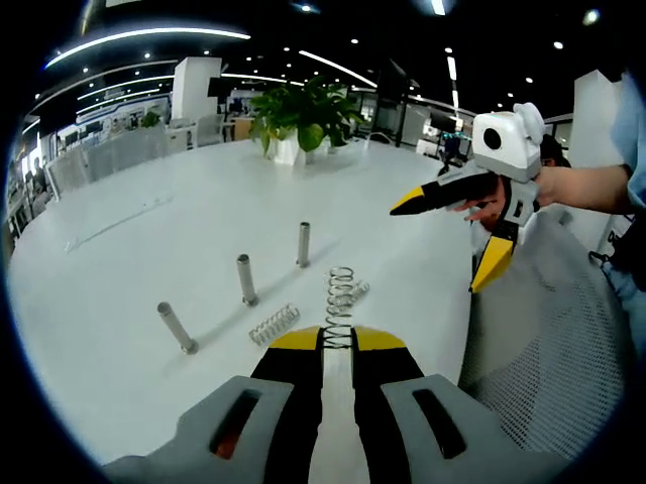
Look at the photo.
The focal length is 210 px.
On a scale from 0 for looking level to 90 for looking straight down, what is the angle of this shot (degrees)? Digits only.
34
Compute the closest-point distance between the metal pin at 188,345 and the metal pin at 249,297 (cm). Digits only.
7
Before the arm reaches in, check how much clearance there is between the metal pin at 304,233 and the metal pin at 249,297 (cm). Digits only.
7
